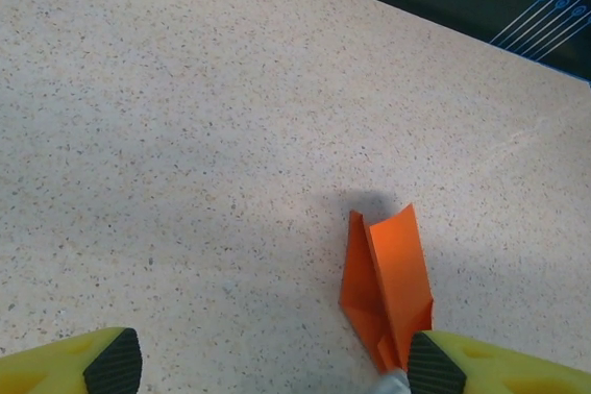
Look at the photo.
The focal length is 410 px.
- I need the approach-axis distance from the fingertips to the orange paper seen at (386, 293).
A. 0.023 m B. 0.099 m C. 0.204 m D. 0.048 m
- C
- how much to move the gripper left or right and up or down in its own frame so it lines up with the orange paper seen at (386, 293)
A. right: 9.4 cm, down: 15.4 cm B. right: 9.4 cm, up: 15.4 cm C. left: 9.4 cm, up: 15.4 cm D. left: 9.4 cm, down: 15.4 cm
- A
